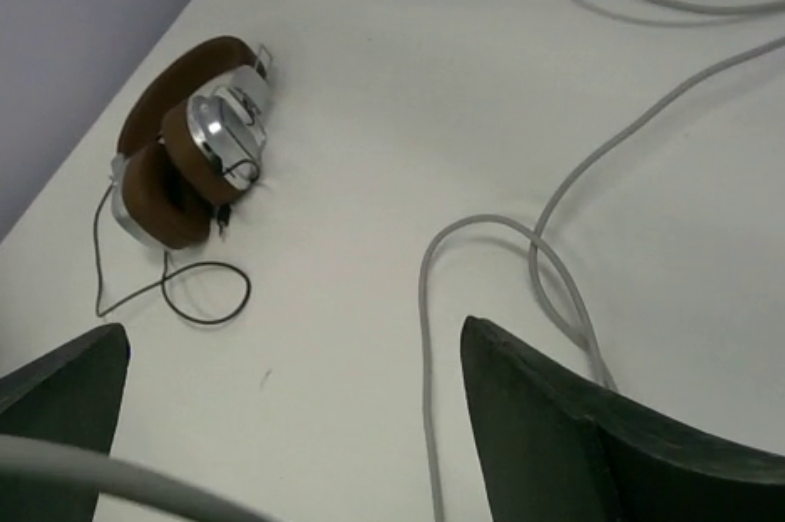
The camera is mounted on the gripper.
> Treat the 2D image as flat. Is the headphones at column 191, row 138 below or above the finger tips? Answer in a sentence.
In the 2D image, the headphones at column 191, row 138 is above the finger tips.
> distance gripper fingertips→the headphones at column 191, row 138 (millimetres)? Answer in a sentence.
Measured at the fingertips, my distance to the headphones at column 191, row 138 is 329 mm.
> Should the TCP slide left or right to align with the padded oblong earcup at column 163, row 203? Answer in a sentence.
Compared with the jaws, the padded oblong earcup at column 163, row 203 is off to the left.
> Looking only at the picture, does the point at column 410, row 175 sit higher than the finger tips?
Yes.
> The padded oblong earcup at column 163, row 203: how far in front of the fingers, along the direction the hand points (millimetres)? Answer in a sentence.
For the fingertips to be even with the padded oblong earcup at column 163, row 203, the arm must advance 243 mm.
